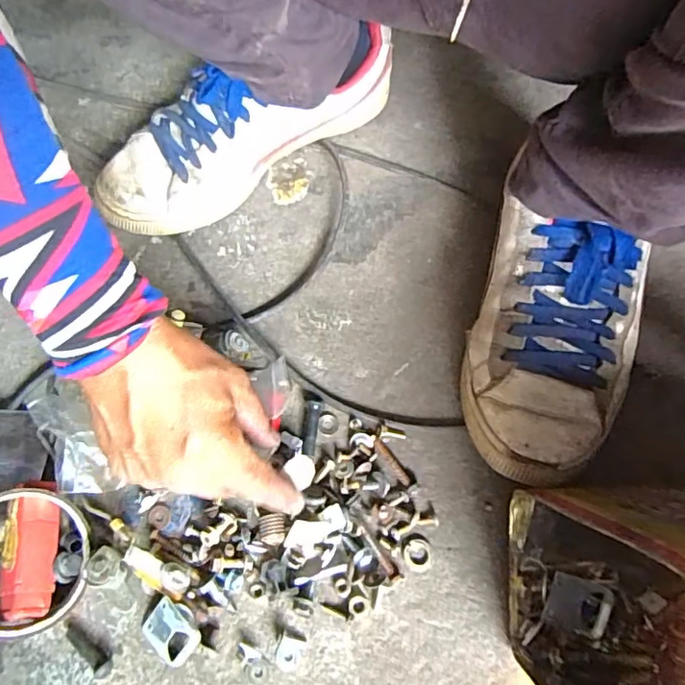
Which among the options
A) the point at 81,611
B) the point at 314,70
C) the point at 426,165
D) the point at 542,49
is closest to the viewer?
the point at 542,49

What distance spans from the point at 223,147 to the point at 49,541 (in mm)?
314

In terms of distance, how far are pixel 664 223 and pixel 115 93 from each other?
50.0cm

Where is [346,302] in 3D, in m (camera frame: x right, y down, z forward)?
(0.001, -0.031, 0.450)

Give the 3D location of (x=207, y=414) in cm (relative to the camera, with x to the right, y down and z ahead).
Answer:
(-7.2, 3.9, 29.0)

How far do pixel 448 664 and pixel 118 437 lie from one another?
0.238 m

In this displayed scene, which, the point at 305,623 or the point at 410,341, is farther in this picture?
the point at 410,341

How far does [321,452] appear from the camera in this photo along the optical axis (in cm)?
39.4

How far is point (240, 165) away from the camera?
1.498 feet

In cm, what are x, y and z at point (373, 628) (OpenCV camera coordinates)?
(1.8, 17.9, 34.3)

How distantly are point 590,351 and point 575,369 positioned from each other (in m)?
0.016

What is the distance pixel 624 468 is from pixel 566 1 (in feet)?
0.961

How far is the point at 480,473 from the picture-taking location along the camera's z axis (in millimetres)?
394

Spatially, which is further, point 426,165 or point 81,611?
point 426,165

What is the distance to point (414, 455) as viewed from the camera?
394 mm

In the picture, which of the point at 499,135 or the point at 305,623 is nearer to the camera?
the point at 305,623

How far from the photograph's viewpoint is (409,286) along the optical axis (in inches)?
17.98

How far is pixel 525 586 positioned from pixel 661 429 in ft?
0.527

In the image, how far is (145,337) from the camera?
0.283 meters

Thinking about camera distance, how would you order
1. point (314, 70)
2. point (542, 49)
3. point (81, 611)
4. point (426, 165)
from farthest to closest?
point (426, 165) > point (314, 70) > point (81, 611) > point (542, 49)

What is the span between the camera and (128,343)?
273mm

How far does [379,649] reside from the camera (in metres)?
0.339

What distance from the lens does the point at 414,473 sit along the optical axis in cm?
38.9
